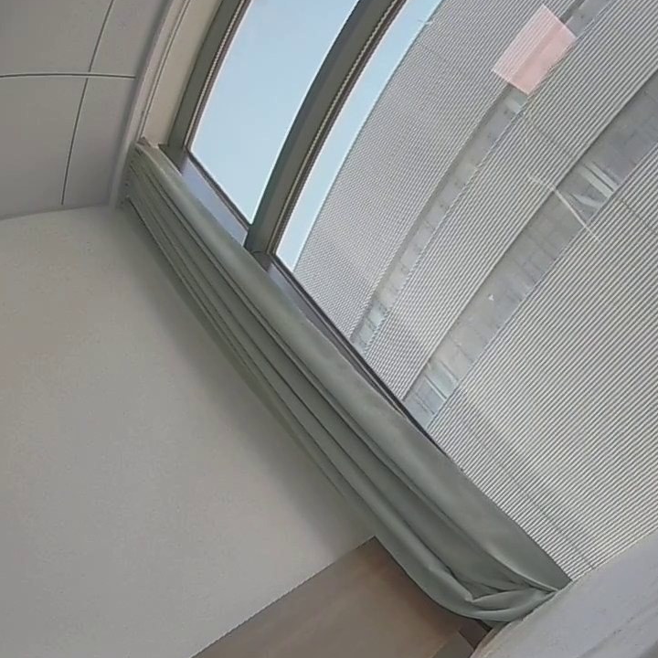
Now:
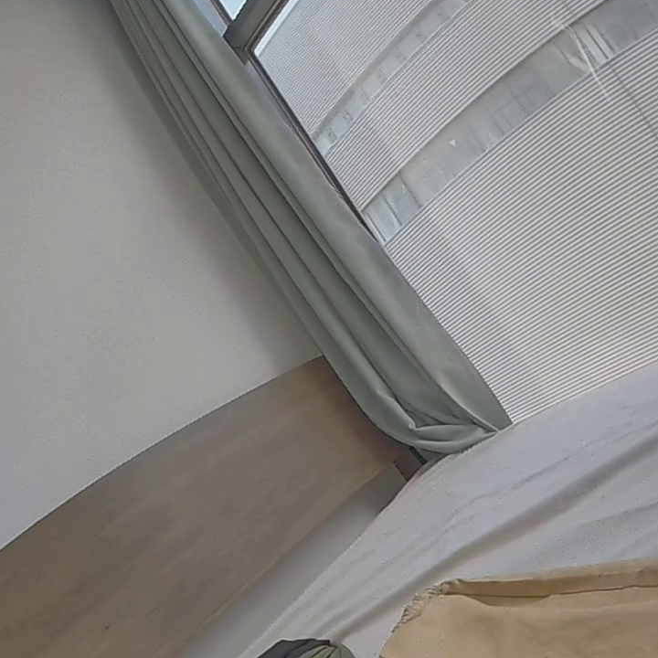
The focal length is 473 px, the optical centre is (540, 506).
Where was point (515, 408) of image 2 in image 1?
[573, 564]
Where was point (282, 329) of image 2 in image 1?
[336, 515]
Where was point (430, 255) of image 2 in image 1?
[465, 425]
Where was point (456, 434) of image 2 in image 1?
[515, 600]
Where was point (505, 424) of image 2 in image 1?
[563, 584]
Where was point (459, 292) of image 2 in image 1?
[498, 457]
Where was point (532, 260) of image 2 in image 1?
[561, 414]
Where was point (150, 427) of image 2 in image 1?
[212, 623]
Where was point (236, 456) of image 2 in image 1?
[296, 647]
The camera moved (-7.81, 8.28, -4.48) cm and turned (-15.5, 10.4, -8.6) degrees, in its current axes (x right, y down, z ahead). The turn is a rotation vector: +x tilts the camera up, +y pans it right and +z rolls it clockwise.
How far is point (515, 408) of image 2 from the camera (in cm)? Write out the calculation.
Same point in image 1: (573, 564)
Lens distortion: small
With the camera's turn undone = (573, 564) rotated by (15.5, -10.4, 8.6) degrees = (487, 433)
Shift in x = 487 - 515 = -28 px
Pixels from centre = 487 - 540 = -53 px
Depth = (focal length * move right - pixels from centre * move ahead) / shift = (473 * (-7.81) - (-53) * (-4.48)) / (-28) = (-3694.13 - 237.44) / (-28) = -3931.57 / (-28) = 140.4 cm
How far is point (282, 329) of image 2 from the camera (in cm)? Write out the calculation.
Same point in image 1: (336, 515)
Lens distortion: too large to triangulate
Depth: about 129.8 cm
